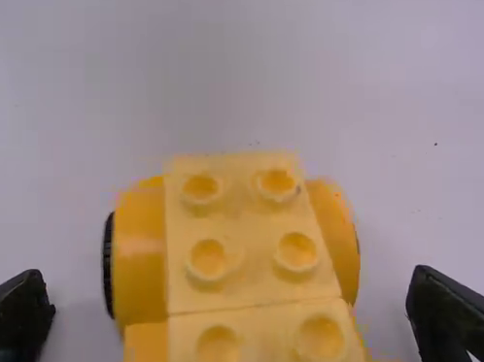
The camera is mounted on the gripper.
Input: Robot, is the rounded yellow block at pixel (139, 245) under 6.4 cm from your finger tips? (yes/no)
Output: Yes.
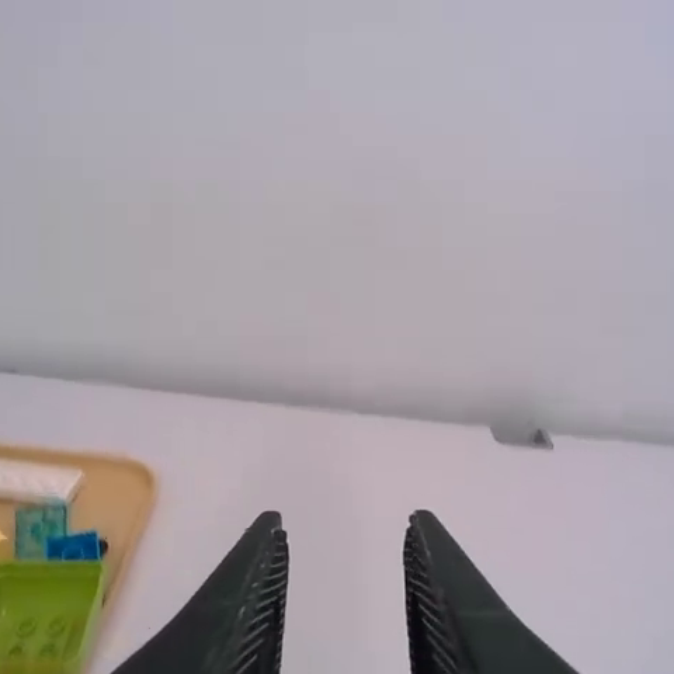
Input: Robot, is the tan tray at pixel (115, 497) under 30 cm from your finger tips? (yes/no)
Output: No.
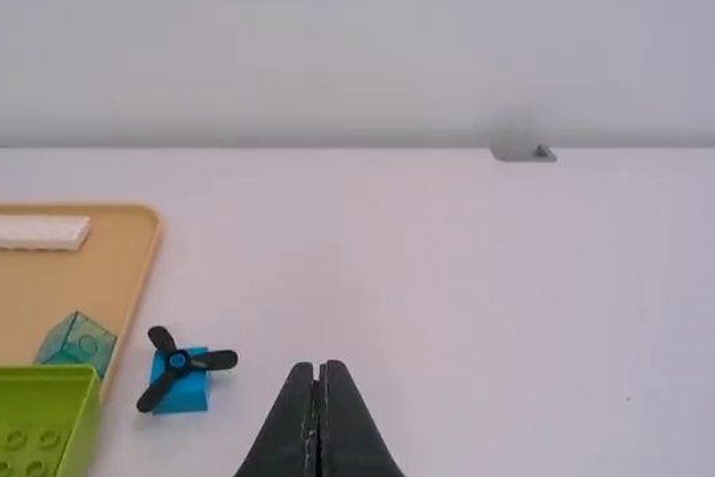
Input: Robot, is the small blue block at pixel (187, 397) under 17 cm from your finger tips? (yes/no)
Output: No.
